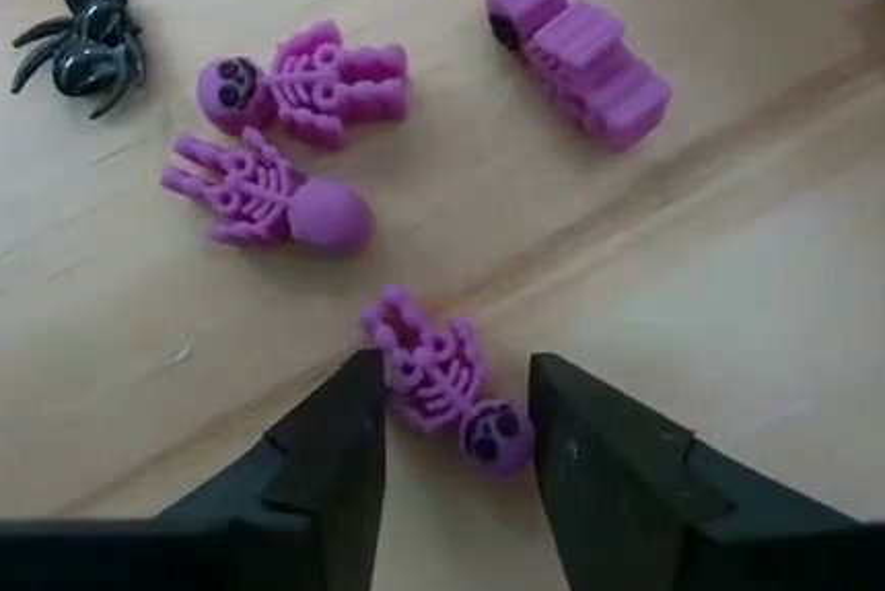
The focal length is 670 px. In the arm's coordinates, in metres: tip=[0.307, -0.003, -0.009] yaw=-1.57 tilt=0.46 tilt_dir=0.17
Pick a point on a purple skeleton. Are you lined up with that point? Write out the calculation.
Purple skeleton: pixel (435, 367)
Spot straight below the gripper: (460, 381)
Error right in the image ≈ -0.004 m
Error up in the image ≈ 0.002 m
Image right, in the arm's axes = (cos(yaw), sin(yaw)) = (cos(-1.57), sin(-1.57)) = (0.001, -1.000)
Image up, in the arm's axes = (-sin(yaw), cos(yaw)) = (1.000, 0.001)
Move = error right × image right + error up × image up = -0.004 × (0.001, -1.000) + 0.002 × (1.000, 0.001) = (0.002, 0.004) m
Target = tip + move = (0.307, -0.003) + (0.002, 0.004) = (0.309, 0.001) m
Length of the move = √(0.002² + 0.004²) = 0.004 m
Lined up (within 0.02 m)? 0.004 < 0.02, so yes
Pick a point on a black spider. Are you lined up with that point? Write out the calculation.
Black spider: pixel (85, 42)
Spot straight below the gripper: (460, 381)
Error right in the image ≈ -0.067 m
Error up in the image ≈ 0.060 m
Image right, in the arm's axes = (cos(yaw), sin(yaw)) = (cos(-1.57), sin(-1.57)) = (0.001, -1.000)
Image up, in the arm's axes = (-sin(yaw), cos(yaw)) = (1.000, 0.001)
Move = error right × image right + error up × image up = -0.067 × (0.001, -1.000) + 0.060 × (1.000, 0.001) = (0.060, 0.067) m
Target = tip + move = (0.307, -0.003) + (0.060, 0.067) = (0.367, 0.064) m
Length of the move = √(0.060² + 0.067²) = 0.090 m
Lined up (within 0.02 m)? 0.090 ≥ 0.02, so no
